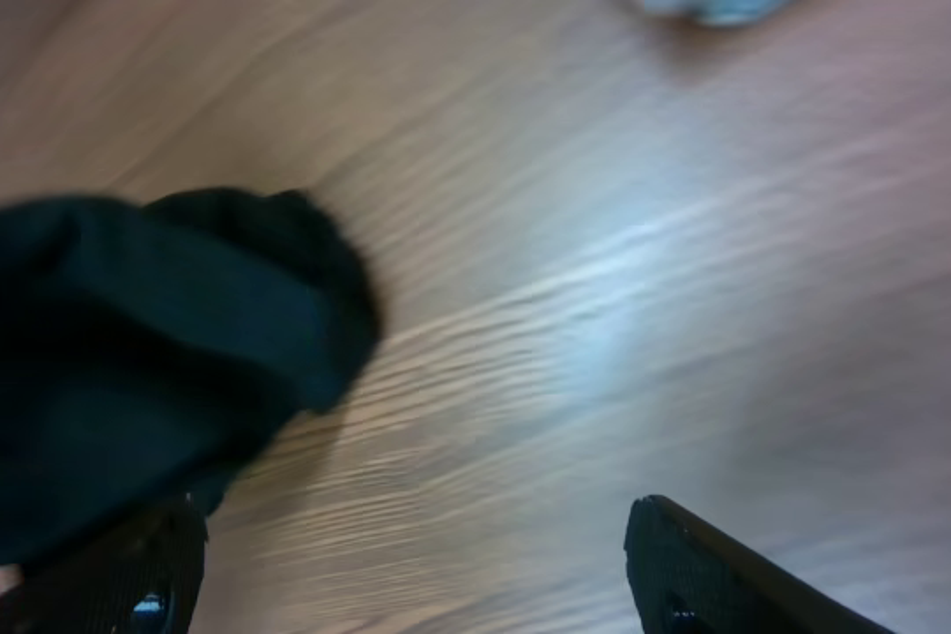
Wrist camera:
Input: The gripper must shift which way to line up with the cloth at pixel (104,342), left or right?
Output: The lateral correction needed for the cloth at pixel (104,342) is to the left.
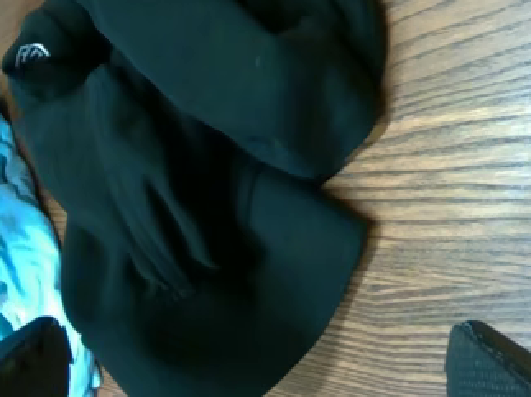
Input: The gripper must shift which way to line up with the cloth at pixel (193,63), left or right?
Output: The lateral correction needed for the cloth at pixel (193,63) is to the left.
